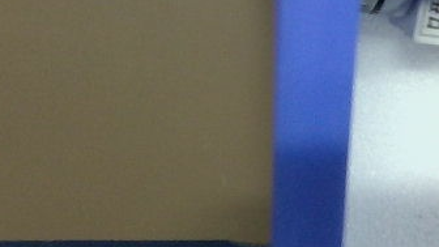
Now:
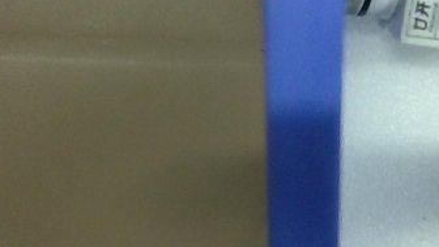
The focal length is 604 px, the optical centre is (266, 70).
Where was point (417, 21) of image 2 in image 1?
moved
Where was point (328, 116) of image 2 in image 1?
moved
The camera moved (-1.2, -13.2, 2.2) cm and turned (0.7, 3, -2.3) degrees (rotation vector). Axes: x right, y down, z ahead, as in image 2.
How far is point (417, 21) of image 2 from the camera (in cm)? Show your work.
Same point in image 1: it moved, so can't triangulate
Estimated depth ≈ 17.4 cm
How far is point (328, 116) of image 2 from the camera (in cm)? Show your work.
Same point in image 1: it moved, so can't triangulate
Estimated depth ≈ 8.5 cm
